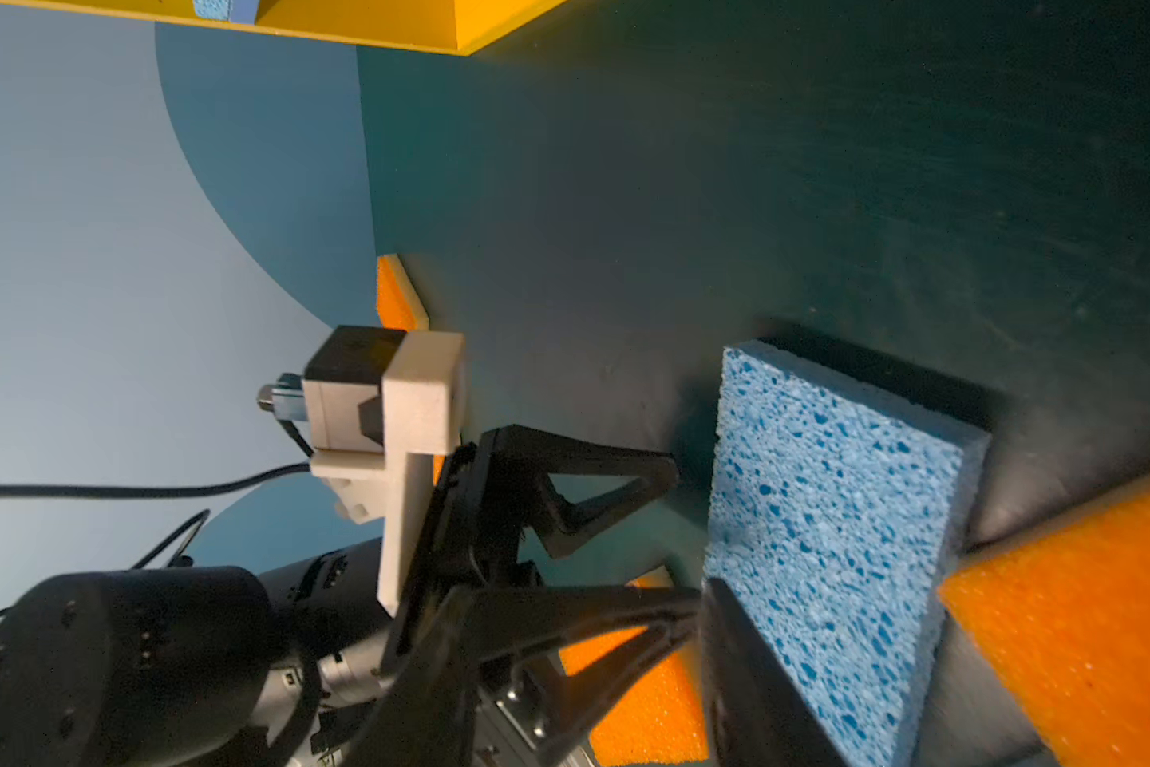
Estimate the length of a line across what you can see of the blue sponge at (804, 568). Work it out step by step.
True size: about 7.9 cm
Opposite edges: (709, 545), (936, 601)
Size in the image = sqrt((936 - 709)^2 + (601 - 545)^2) = 234 px
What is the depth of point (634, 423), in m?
0.267
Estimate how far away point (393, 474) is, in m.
0.170
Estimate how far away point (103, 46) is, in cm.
57.0
